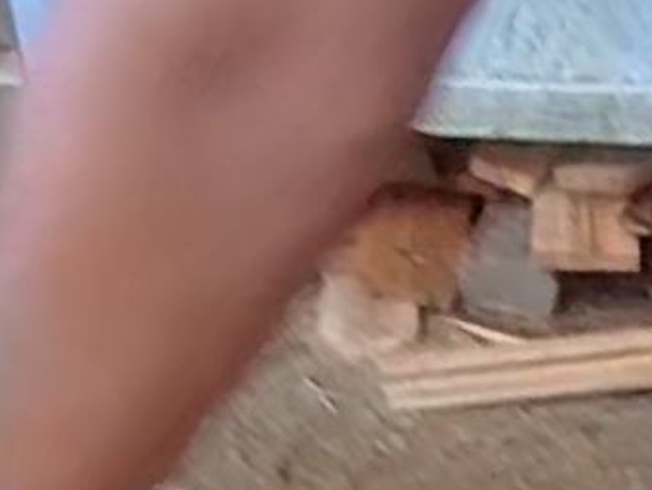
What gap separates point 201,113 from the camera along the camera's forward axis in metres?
0.248

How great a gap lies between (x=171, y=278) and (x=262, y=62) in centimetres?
5.4

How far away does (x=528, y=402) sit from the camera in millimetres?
834

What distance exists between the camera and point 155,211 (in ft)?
0.845

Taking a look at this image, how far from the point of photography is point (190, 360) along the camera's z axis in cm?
29.0

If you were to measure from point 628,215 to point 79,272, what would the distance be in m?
0.678

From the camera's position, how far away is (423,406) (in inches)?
32.67

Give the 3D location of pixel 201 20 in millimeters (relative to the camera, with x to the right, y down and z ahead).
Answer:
(-23, -42, 235)

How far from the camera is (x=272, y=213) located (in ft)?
0.880

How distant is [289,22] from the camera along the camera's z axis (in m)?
0.240

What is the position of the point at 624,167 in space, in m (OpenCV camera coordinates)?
(0.208, -0.054, 0.903)

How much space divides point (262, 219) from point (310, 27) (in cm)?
4.6

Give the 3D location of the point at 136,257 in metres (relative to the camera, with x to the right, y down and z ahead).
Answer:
(-0.040, 0.003, 0.264)

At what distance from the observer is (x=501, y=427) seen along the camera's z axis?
81.4 cm

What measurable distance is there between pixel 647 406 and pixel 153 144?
0.645m

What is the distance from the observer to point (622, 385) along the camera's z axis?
2.772 ft

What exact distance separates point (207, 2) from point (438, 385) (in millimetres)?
632
